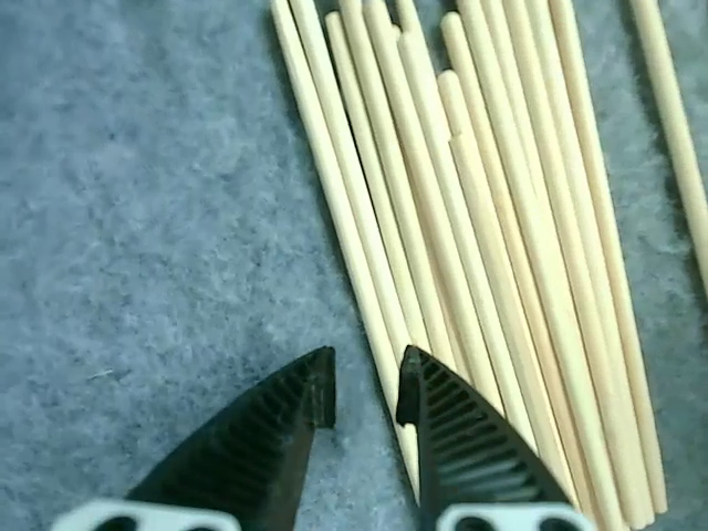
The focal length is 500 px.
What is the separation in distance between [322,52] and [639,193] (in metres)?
0.096

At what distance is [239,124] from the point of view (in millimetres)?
132

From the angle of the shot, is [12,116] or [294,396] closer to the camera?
[294,396]

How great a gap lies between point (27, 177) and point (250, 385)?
8.0 centimetres

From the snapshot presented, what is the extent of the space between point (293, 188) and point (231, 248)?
24 mm

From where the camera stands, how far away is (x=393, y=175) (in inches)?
5.21

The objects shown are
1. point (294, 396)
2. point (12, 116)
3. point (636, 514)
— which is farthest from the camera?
point (636, 514)

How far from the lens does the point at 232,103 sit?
0.430ft

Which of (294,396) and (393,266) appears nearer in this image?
(294,396)

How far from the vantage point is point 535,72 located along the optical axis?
13.2 centimetres

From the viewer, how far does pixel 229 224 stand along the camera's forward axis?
5.31 inches

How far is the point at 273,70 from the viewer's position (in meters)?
0.131

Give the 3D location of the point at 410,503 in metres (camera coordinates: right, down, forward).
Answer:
(0.013, 0.072, 0.151)

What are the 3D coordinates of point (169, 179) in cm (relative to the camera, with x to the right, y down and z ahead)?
(-5.2, -2.3, 13.2)

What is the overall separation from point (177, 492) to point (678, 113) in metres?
0.149

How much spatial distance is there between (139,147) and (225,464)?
86mm

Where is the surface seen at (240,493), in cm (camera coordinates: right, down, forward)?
(-2.0, 3.7, 8.1)

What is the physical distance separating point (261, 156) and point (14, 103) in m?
0.063

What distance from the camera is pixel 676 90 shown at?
0.442ft

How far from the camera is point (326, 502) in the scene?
15.0 cm

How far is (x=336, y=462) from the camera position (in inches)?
5.80

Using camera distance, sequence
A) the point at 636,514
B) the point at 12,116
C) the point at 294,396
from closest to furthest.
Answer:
1. the point at 294,396
2. the point at 12,116
3. the point at 636,514
